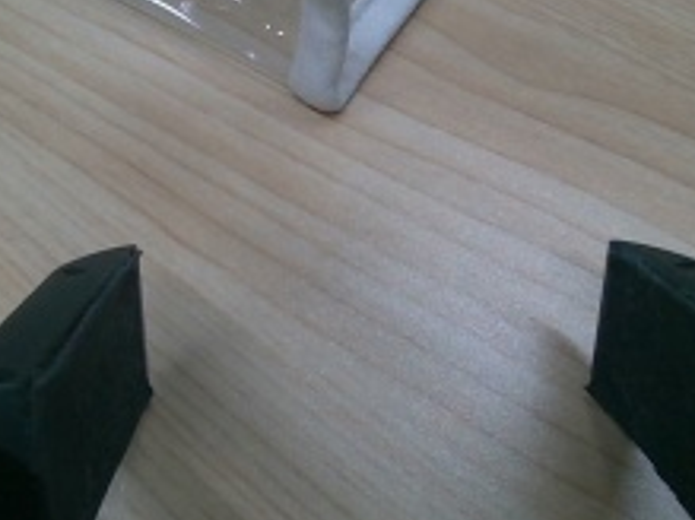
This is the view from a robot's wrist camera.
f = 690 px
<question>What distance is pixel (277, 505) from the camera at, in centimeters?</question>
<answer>9.9</answer>
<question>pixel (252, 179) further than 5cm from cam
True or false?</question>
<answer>true</answer>
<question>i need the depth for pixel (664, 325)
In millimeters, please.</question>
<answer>79</answer>
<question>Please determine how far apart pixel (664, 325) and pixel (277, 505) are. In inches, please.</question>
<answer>2.2</answer>
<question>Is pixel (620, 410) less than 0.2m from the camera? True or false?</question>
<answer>true</answer>
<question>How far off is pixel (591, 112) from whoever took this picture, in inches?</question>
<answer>5.3</answer>
